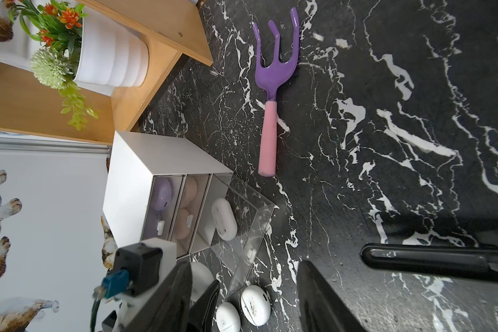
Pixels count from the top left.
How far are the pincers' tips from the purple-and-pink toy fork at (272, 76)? approximately 26.6 cm
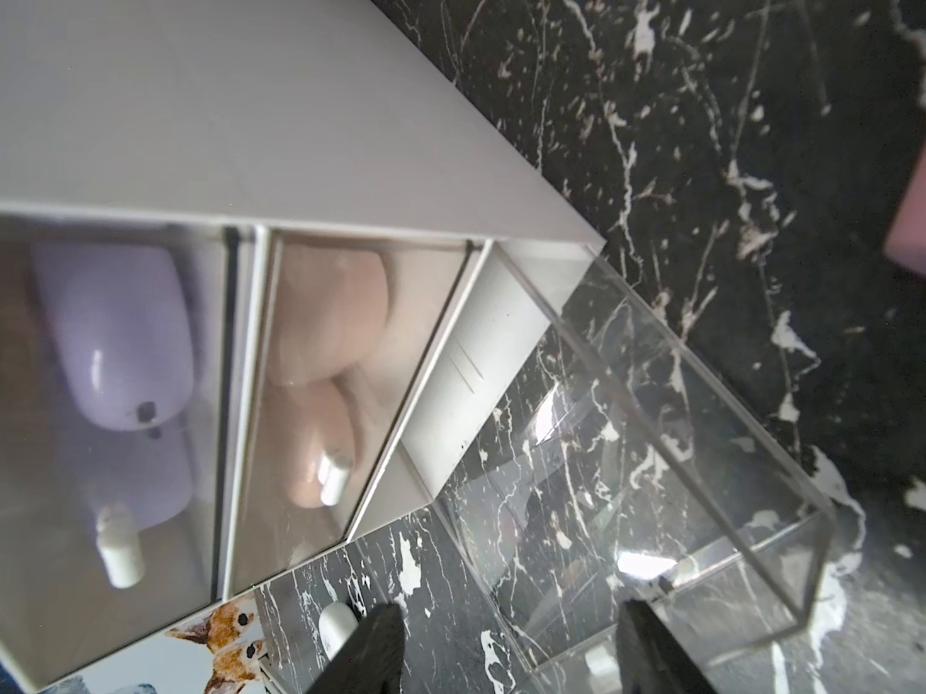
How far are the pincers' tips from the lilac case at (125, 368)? approximately 9.1 cm
